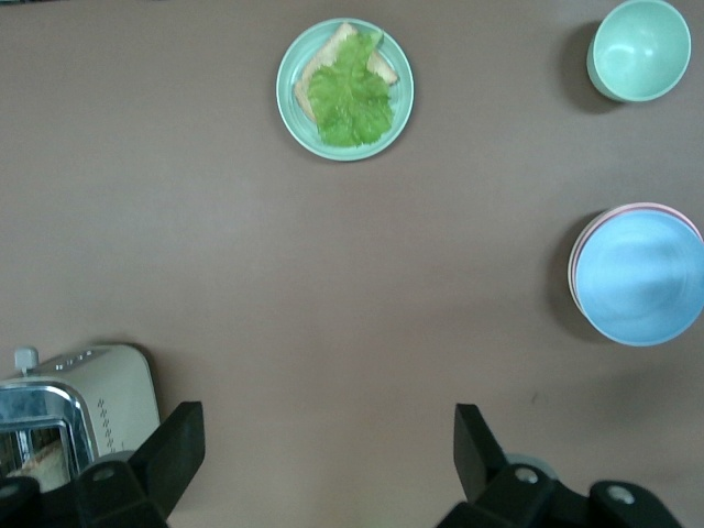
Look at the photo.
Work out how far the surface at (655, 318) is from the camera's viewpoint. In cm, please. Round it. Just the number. 65
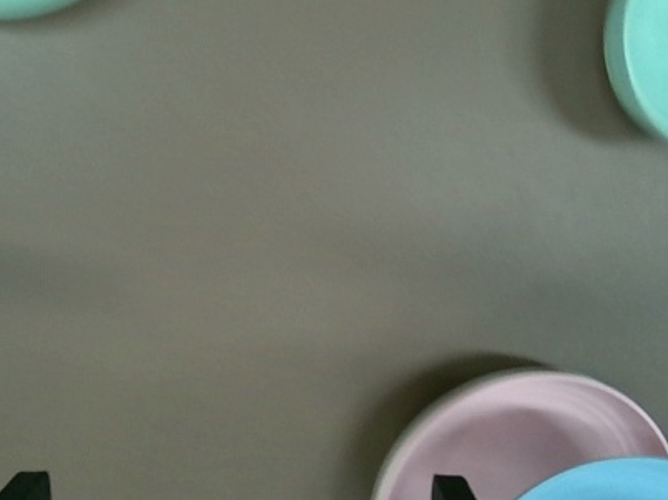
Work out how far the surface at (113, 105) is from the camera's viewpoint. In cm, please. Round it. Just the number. 36
